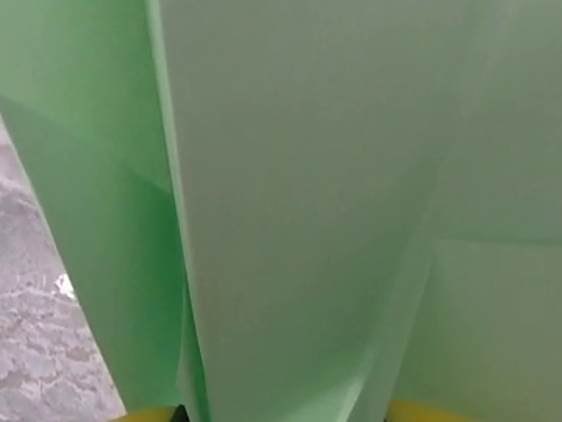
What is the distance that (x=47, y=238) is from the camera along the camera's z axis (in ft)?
0.405

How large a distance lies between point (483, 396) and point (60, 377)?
0.087 meters

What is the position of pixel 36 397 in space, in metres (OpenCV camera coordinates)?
(-0.054, 0.041, 0.134)

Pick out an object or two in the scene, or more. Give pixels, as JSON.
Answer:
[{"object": "paper plane", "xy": [316, 138]}]

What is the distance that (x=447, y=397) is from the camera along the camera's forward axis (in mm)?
106

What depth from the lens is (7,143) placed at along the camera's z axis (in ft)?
0.397

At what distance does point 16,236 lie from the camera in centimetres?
12.6

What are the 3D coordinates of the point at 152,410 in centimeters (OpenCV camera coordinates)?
(-1.8, 2.8, 8.7)

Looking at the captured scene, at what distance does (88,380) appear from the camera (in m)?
0.130

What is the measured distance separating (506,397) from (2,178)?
0.105m

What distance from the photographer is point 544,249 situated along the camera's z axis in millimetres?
98

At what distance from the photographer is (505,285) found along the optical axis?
100mm

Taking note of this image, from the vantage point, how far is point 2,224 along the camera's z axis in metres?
0.126
